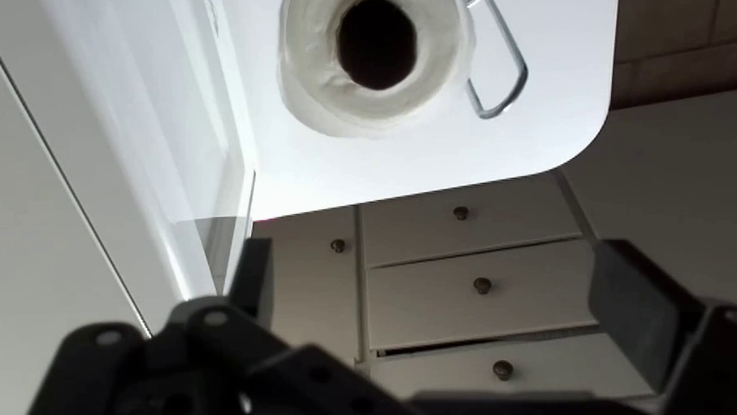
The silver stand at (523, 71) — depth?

0.607 m

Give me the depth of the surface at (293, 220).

1.264 m

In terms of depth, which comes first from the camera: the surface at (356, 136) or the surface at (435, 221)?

The surface at (356, 136)

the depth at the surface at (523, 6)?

0.569 m

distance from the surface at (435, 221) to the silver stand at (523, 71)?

0.586 m

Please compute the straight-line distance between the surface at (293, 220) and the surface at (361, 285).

0.246 m

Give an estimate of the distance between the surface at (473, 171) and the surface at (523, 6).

0.189 m

